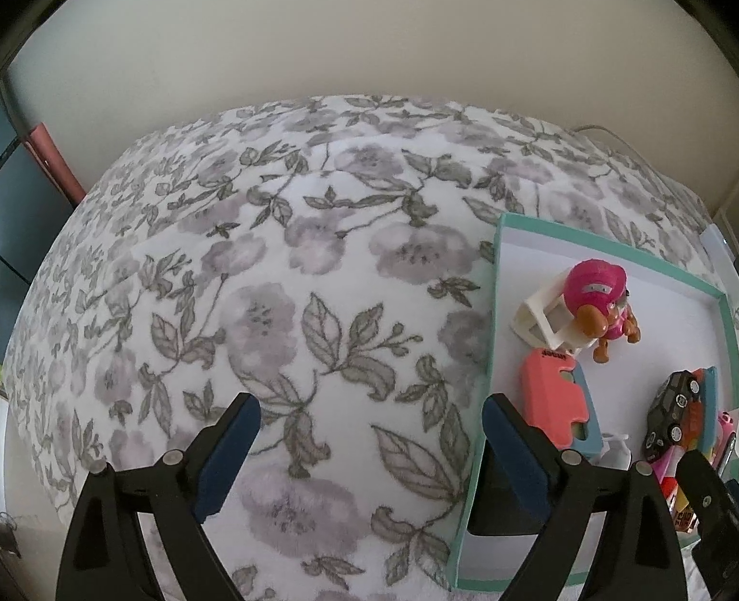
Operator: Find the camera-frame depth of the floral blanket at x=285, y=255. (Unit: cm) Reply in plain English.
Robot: The camera is 22.9 centimeters from the floral blanket at x=285, y=255.
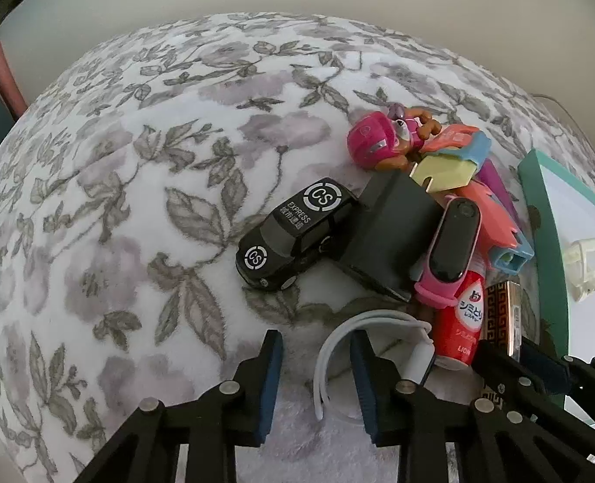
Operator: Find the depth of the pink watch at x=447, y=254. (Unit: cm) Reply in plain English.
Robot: The camera is 9.9 centimeters from the pink watch at x=447, y=254.
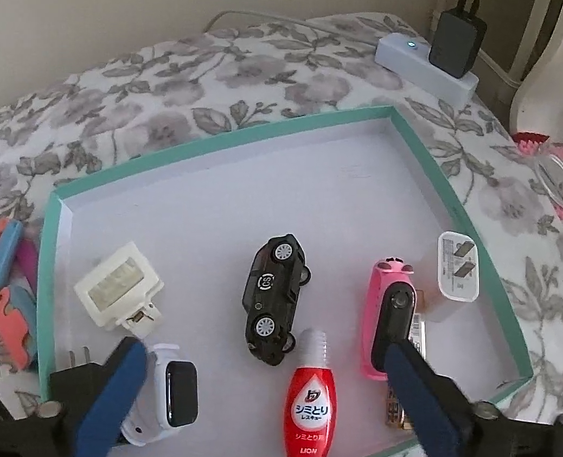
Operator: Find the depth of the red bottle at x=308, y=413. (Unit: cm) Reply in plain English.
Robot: The camera is 15.4 centimeters from the red bottle at x=308, y=413.
